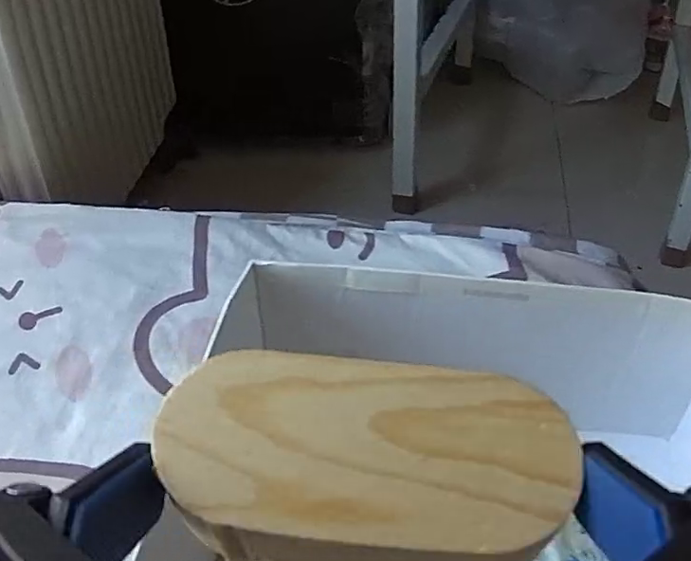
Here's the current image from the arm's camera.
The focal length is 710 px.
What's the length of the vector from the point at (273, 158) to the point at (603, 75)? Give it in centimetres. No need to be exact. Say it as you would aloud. Fifty-three centimetres.
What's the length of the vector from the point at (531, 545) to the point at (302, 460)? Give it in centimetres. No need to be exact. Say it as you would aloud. Four centimetres.
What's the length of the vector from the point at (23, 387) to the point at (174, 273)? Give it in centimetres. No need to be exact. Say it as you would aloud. Fifteen centimetres.
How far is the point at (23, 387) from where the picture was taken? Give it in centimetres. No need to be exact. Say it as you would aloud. Forty-six centimetres.
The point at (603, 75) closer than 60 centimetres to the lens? No.
